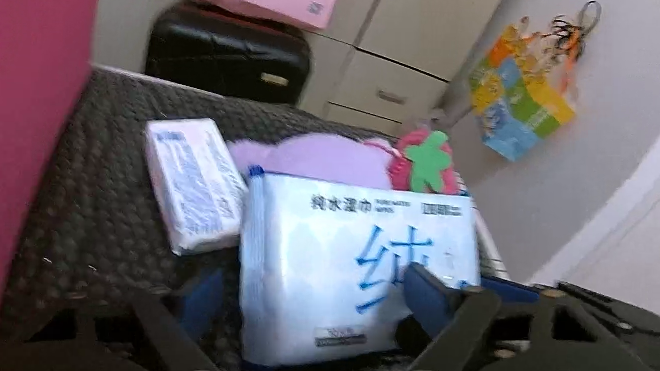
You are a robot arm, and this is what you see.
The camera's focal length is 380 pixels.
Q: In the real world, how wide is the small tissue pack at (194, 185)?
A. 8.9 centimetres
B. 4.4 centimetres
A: B
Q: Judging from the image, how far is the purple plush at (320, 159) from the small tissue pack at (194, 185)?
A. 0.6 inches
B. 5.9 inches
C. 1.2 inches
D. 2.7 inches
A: D
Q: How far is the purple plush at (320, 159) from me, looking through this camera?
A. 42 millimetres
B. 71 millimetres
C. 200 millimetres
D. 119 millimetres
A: C
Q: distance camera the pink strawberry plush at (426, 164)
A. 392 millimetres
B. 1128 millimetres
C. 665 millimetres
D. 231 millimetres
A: D
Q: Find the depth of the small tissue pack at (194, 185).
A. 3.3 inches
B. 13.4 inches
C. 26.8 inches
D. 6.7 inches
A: D
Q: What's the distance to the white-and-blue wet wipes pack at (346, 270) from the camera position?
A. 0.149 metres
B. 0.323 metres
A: A
